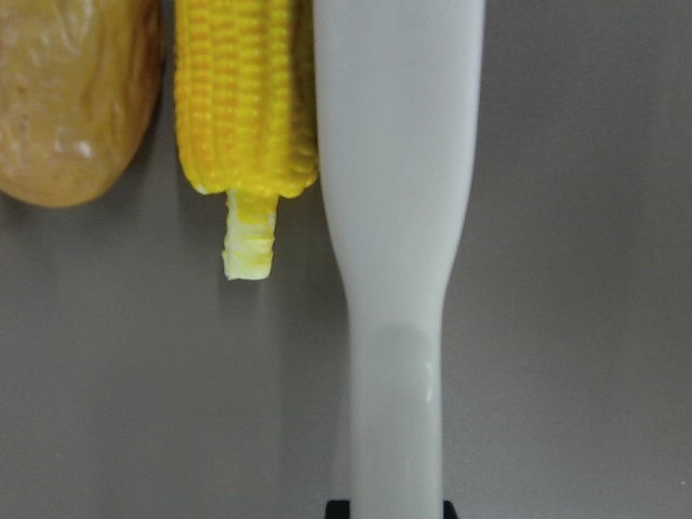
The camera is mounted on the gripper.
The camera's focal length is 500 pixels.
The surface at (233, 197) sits 15.9 cm from the camera.
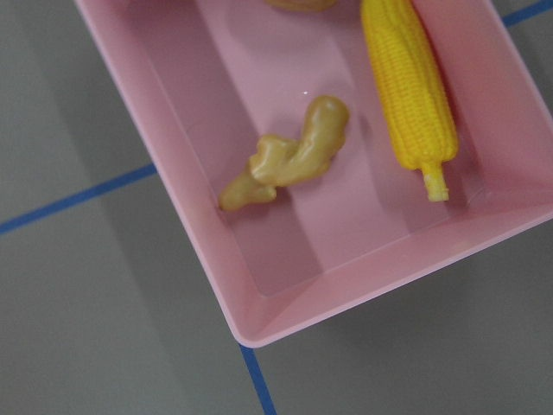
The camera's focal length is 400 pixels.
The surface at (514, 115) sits 28.6 cm from the camera.
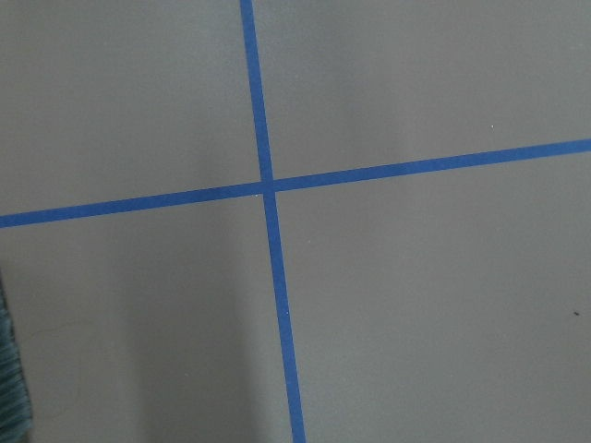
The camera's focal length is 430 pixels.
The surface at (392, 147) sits 34.4 cm from the camera.
